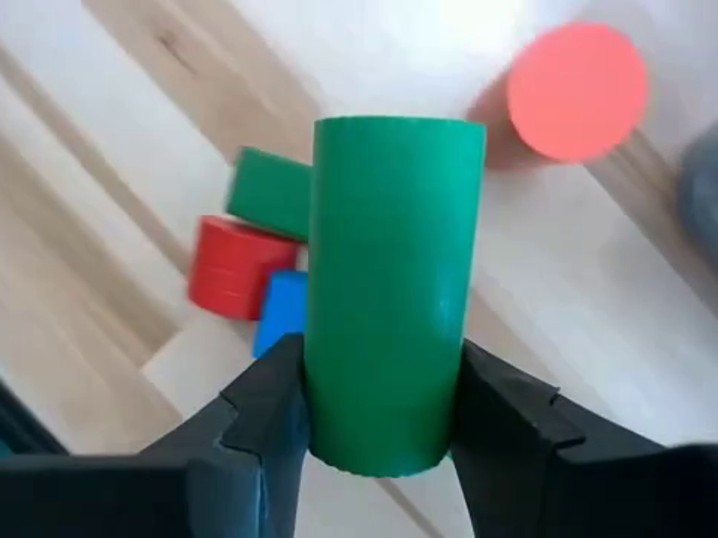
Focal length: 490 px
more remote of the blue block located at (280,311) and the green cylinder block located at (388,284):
the blue block
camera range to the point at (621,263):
0.173 metres
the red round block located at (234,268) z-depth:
0.165 metres
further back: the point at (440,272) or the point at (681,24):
the point at (681,24)
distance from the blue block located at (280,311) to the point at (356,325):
0.082 metres
